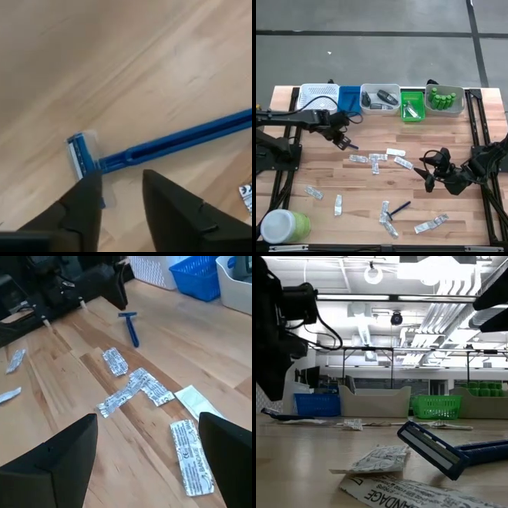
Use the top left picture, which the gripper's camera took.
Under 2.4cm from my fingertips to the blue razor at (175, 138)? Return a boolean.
false
